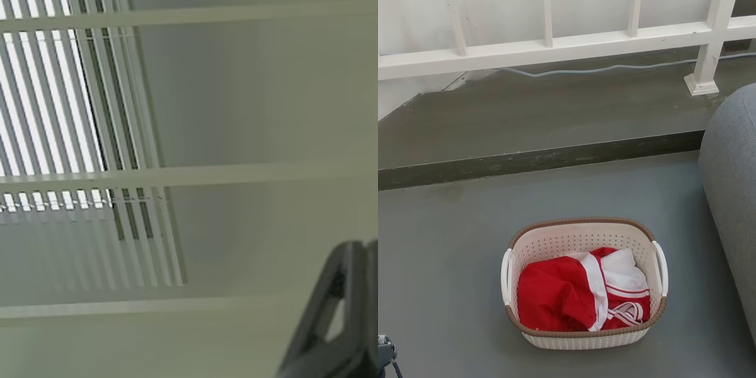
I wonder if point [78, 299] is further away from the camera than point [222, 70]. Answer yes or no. Yes.
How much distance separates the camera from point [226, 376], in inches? About 41.6 in.
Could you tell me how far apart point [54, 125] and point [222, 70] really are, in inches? About 10.9 in.
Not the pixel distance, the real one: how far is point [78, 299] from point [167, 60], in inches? About 18.6 in.
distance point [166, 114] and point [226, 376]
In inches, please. About 17.8 in.
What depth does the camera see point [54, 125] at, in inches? About 41.6 in.
